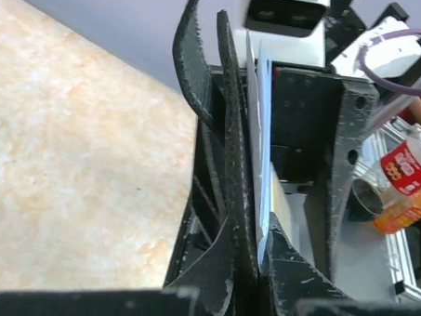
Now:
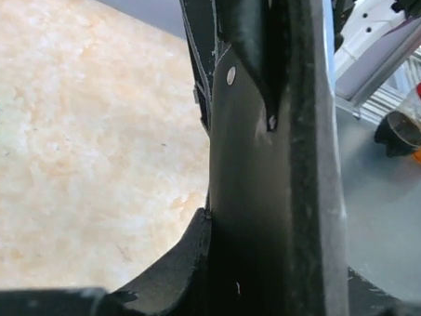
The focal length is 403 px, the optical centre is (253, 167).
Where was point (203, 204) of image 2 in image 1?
[173, 250]
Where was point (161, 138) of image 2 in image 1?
[136, 183]
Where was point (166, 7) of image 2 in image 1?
[155, 55]
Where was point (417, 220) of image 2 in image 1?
[371, 285]
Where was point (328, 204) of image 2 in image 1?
moved
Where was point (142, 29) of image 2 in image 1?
[131, 74]
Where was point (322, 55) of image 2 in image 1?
moved
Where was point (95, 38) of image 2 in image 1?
[84, 77]
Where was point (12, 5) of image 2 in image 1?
[8, 36]
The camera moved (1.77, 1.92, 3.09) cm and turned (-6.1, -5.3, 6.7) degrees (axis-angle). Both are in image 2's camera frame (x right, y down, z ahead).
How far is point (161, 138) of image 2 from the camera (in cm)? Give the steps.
Same point in image 1: (136, 183)
Lens distortion: small
Corrected for the turn = (136, 183) rotated by (6.1, 5.3, -6.7) degrees = (176, 151)
Disparity in x = 176 - 161 = 15 px
Pixels from centre = 176 - 253 = -77 px
Depth = (focal length · move right - pixels from centre · move ahead) / disparity = (403 · 1.77 - (-77) · 3.09) / 15 = (713.31 - (-237.93)) / 15 = 951.24 / 15 = 63.4 cm
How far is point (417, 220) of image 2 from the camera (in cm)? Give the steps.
Same point in image 1: (371, 285)
Lens distortion: small
Corrected for the turn = (371, 285) rotated by (6.1, 5.3, -6.7) degrees = (420, 226)
Disparity in y = 226 - 220 = 6 px, too small to triangulate
Depth ≈ 82.5 cm
